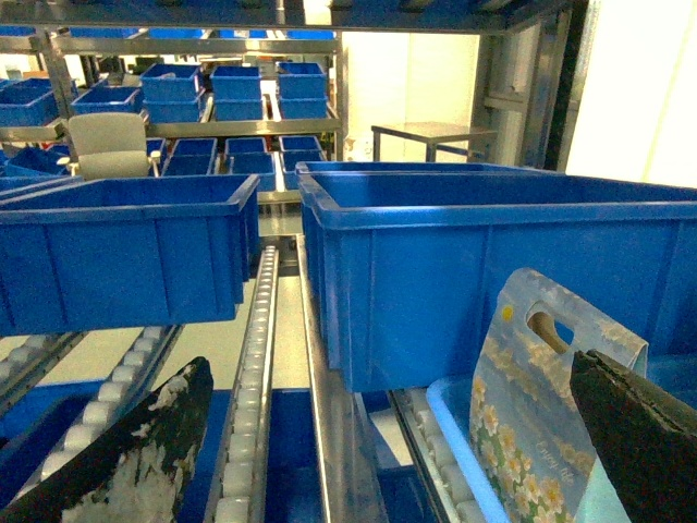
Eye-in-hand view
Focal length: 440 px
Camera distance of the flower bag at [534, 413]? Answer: 264 millimetres
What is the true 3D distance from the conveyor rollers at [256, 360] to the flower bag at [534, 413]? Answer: 345 millimetres
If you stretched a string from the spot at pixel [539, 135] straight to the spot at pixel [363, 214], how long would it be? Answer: 684 millimetres
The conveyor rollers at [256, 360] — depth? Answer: 521 millimetres
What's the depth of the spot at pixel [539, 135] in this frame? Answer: 874 millimetres
